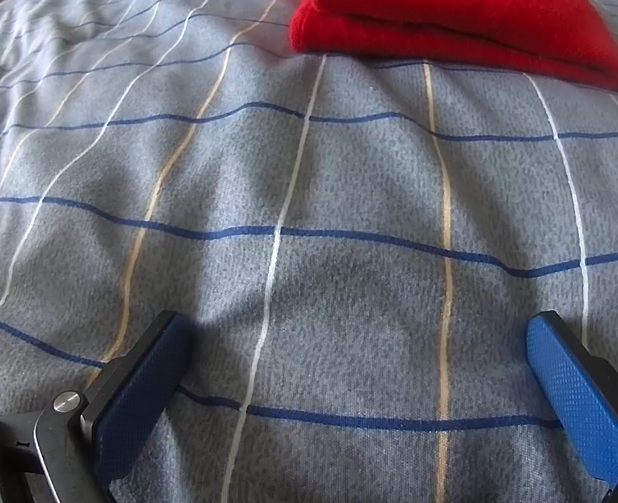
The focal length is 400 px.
How far would I have to move to get from the point at (x=426, y=103) to the point at (x=478, y=481) in a straight line, in meters? Reply in plain English. Answer: Straight-line distance, the point at (x=426, y=103) to the point at (x=478, y=481): 0.130 meters.
Quick one: the point at (x=281, y=187) or the point at (x=426, y=103), which is farther out from the camera? Use a full sentence. Answer: Between the point at (x=281, y=187) and the point at (x=426, y=103), the one that lies farther from the camera is the point at (x=426, y=103).
Are the camera and the point at (x=564, y=264) separated by more than 0.2 meters? Answer: no
